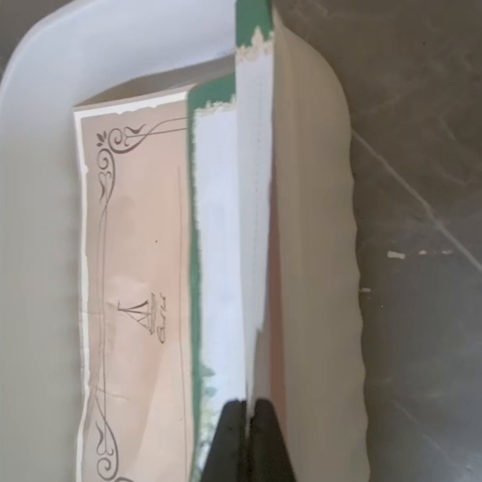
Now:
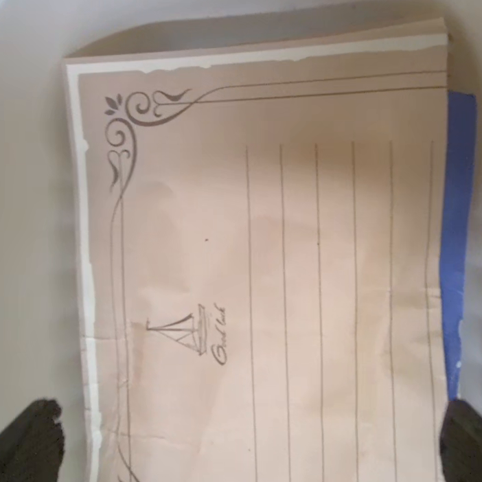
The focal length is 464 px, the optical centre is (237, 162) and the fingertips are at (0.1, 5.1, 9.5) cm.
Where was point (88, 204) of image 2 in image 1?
[87, 211]
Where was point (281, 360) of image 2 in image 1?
[199, 341]
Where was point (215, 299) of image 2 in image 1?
[160, 289]
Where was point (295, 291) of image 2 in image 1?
[207, 284]
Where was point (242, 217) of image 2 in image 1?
[177, 224]
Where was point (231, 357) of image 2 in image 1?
[168, 337]
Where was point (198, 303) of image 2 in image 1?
[151, 292]
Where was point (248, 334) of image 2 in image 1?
[178, 320]
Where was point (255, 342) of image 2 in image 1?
[183, 326]
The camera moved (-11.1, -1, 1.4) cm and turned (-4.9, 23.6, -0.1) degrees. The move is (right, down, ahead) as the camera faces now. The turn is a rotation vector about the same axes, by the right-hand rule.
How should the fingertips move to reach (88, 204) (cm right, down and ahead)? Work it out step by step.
Match in image 1: (87, 211)
Lens distortion: small
With the camera's turn undone = (87, 211) rotated by (4.9, -23.6, 0.1) degrees = (-172, 178)
Disparity in x = -172 - 88 = -260 px
Pixels from centre = -172 - 237 = -409 px
Depth = (focal length * move right - pixels from centre * move ahead) / disparity = (464 * (-11.1) - (-409) * 1.4) / (-260) = (-5150.4 - (-572.6)) / (-260) = -4577.8 / (-260) = 17.6 cm
Right of the camera = (x - centre x) * depth / focal length = (88 - 237) * 17.6 / 464 = -5.7 cm
Down from the camera = (y - centre y) * depth / focal length = (204 - 162) * 17.6 / 464 = 1.6 cm
From the fingertips = (right, down, depth) - fingertips = (-5.7, 1.6, 17.6) - (0.1, 5.1, 9.5) = (-5.8, -3.5, 8.1) cm
If I closed now, would that point be between the fingertips? no
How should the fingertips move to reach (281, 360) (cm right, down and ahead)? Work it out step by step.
Match in image 1: (199, 341)
Lens distortion: small
With the camera's turn undone = (199, 341) rotated by (4.9, -23.6, 0.1) degrees = (-8, 316)
Disparity in x = -8 - 281 = -289 px
Pixels from centre = -8 - 237 = -245 px
Depth = (focal length * move right - pixels from centre * move ahead) / disparity = (464 * (-11.1) - (-245) * 1.4) / (-289) = (-5150.4 - (-343)) / (-289) = -4807.4 / (-289) = 16.6 cm
Right of the camera: about 1.6 cm
Down from the camera: about 6.6 cm
From the fingertips = (right, down, depth) - fingertips = (1.6, 6.6, 16.6) - (0.1, 5.1, 9.5) = (1.5, 1.5, 7.1) cm
If I closed now, would that point be between the fingertips? no
